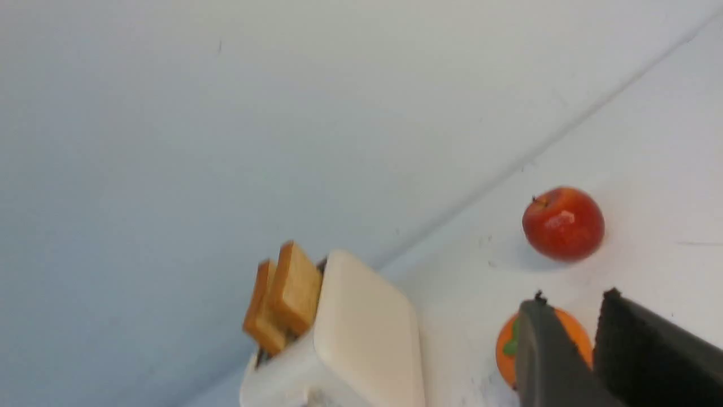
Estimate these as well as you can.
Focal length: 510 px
- Depth reading at the spot at pixel [455, 330], in cm? Reply in plain English.
- From the lens, the spot at pixel [455, 330] is about 61.9 centimeters away.
- What distance is there between the toast at [286, 294] and the spot at pixel [284, 158], in cm? Reply in plain English.
- A straight line from the toast at [286, 294] to the spot at pixel [284, 158] would be 34.5 centimeters long.
- Could you tell me how far apart the spot at pixel [455, 330] and the spot at pixel [680, 182] really are, in cm? Reply in plain English.
- The distance separating the spot at pixel [455, 330] and the spot at pixel [680, 182] is roughly 28.9 centimeters.
- What's the camera-distance offset of the spot at pixel [284, 158] beyond the toast at [286, 294], in cm? Reply in plain English.
- How much farther the spot at pixel [284, 158] is than the toast at [286, 294] from the camera: 29.7 centimeters.
